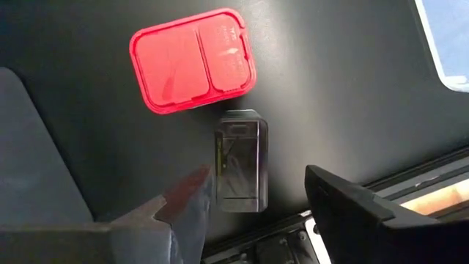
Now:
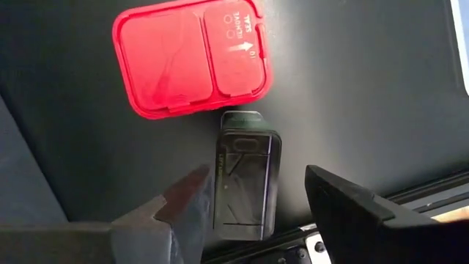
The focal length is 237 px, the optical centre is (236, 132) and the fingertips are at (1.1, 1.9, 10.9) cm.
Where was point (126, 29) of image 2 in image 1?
[140, 44]
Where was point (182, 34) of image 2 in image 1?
[182, 45]
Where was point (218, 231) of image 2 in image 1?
[220, 205]
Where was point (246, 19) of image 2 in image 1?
[232, 30]
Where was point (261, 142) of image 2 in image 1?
[251, 127]
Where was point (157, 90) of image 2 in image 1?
[165, 89]
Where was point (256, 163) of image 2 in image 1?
[248, 144]
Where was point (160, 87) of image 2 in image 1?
[167, 87]
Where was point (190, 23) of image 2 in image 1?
[189, 36]
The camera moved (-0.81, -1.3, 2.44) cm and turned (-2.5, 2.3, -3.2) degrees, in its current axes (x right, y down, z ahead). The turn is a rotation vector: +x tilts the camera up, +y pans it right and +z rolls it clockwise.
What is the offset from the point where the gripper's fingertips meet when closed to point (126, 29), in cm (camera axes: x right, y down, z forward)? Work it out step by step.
Match in image 1: (140, 44)
Lens distortion: small
With the camera's turn undone = (140, 44) rotated by (2.5, -2.3, 3.2) degrees = (132, 25)
Parallax in x = 132 - 126 = 6 px, too small to triangulate
Estimated depth ≈ 9.7 cm
Right of the camera = (x - centre x) × depth / focal length = (126 - 236) × 9.7 / 237 = -4.5 cm
Down from the camera = (y - centre y) × depth / focal length = (29 - 132) × 9.7 / 237 = -4.2 cm
From the fingertips = (right, down, depth) - fingertips = (-4.5, -4.2, 9.7) - (1.1, 1.9, 10.9) = (-5.6, -6.1, -1.2) cm
Is that point where the fingertips would close? no
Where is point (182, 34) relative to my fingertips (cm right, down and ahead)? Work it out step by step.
Match in image 1: (182, 45)
Lens distortion: small
With the camera's turn undone = (182, 45) rotated by (2.5, -2.3, 3.2) degrees = (176, 29)
Parallax in x = 176 - 182 = -6 px, too small to triangulate
Estimated depth ≈ 9.7 cm
Right of the camera = (x - centre x) × depth / focal length = (182 - 236) × 9.7 / 237 = -2.2 cm
Down from the camera = (y - centre y) × depth / focal length = (34 - 132) × 9.7 / 237 = -4.0 cm
From the fingertips = (right, down, depth) - fingertips = (-2.2, -4.0, 9.7) - (1.1, 1.9, 10.9) = (-3.3, -5.9, -1.2) cm
Is that point where the fingertips would close? no
